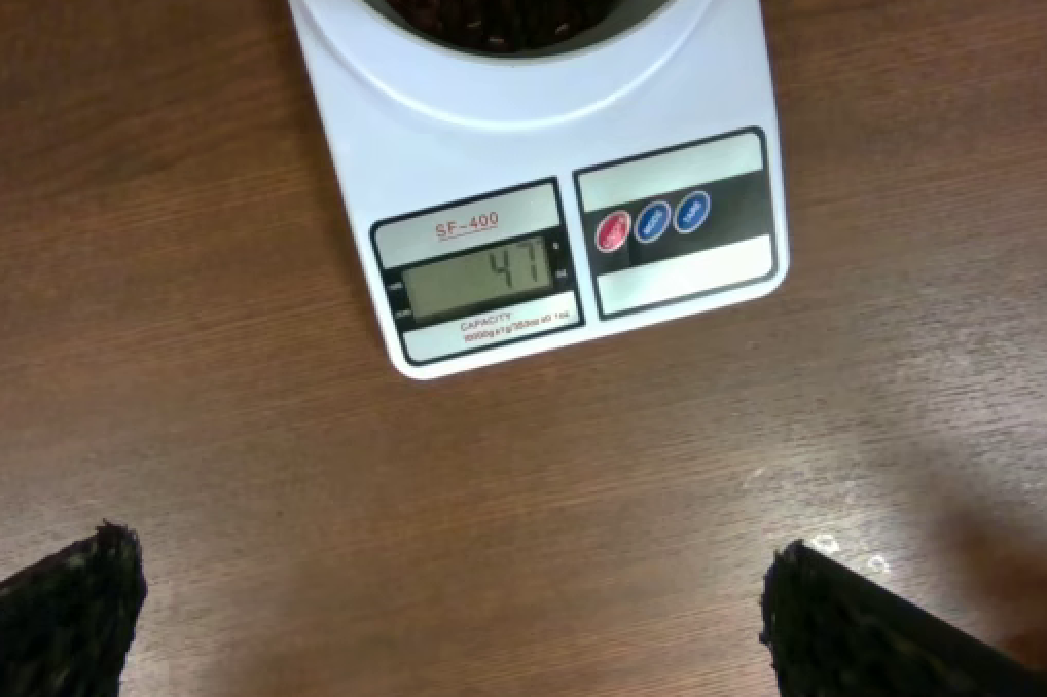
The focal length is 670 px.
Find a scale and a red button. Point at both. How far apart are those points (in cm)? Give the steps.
Scale: at (562, 184), depth: about 23.4 cm
Red button: at (614, 229), depth: about 23.9 cm
Gap in the image plane: about 2.4 cm
Depth gap = 23.9 - 23.4 = 0.5 cm
Total distance = sqrt(gap in the image plane^2 + depth gap^2) = sqrt(2.4^2 + 0.5^2) = 2.5 cm
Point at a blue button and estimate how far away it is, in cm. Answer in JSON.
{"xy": [696, 206], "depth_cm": 23.8}
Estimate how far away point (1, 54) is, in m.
0.243
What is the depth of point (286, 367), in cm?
26.7
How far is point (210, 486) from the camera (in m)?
0.275
